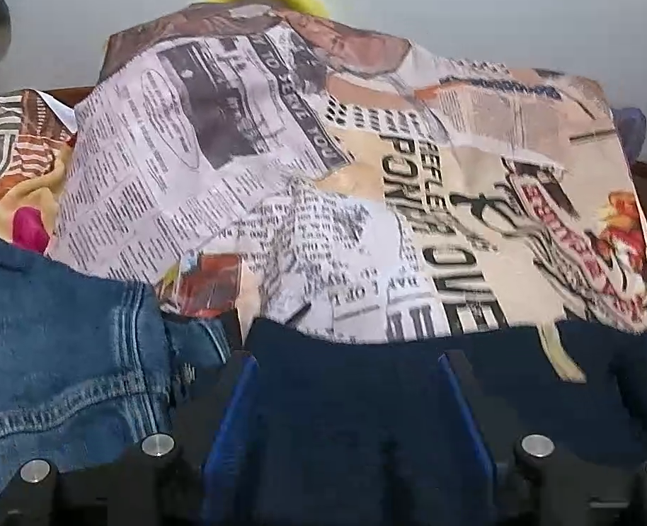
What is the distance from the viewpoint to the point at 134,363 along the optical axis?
0.193 metres

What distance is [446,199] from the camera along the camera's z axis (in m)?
0.448

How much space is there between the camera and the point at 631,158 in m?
1.132

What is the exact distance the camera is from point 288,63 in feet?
1.533

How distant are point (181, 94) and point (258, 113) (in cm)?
8.3

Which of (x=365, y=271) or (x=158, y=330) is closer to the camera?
(x=158, y=330)

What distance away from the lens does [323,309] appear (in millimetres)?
298

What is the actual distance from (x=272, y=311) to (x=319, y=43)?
1.217 feet

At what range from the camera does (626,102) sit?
1.290 meters

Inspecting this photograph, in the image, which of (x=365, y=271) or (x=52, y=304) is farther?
(x=365, y=271)

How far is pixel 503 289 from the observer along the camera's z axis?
11.49 inches

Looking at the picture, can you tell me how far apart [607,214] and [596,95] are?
0.236m

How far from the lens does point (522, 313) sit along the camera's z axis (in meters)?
0.276

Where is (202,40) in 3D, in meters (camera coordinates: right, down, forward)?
(-0.139, -0.248, 0.432)

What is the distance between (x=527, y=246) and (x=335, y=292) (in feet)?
0.613

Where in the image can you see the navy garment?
(368,433)

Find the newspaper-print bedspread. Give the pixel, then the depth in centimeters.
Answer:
[347,165], 43.3 centimeters

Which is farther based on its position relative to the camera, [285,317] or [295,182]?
[295,182]

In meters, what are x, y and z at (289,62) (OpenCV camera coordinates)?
(-0.042, -0.233, 0.469)
